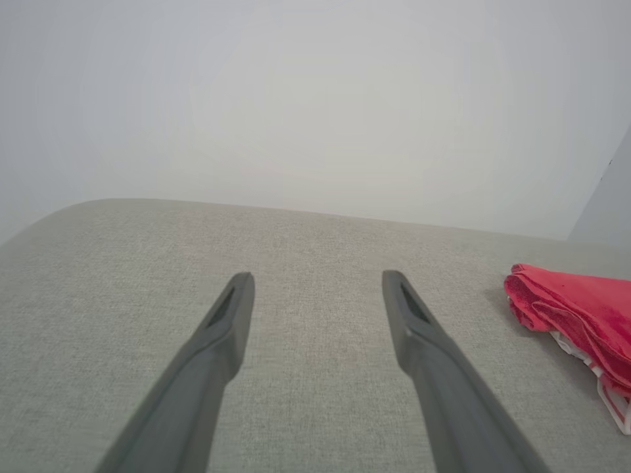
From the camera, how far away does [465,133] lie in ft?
2.019

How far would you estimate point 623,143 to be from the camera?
0.644m

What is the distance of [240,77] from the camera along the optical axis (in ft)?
1.796

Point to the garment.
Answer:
(621, 341)

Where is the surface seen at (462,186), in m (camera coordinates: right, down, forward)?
(0.317, -0.108, 0.677)

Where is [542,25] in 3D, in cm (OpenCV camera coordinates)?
(39.5, -36.7, 51.6)

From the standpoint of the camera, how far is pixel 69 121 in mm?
576

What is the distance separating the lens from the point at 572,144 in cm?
64.0

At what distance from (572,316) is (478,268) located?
0.419 feet

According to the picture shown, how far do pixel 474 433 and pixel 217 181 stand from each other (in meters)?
0.645

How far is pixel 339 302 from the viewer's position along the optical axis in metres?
0.304

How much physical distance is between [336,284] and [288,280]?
49 mm

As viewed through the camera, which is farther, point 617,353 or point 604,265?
point 604,265

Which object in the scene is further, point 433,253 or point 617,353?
point 433,253

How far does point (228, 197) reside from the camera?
66.1 centimetres

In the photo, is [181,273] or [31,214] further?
[31,214]

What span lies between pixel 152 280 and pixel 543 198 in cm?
79.2

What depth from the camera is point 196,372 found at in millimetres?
69
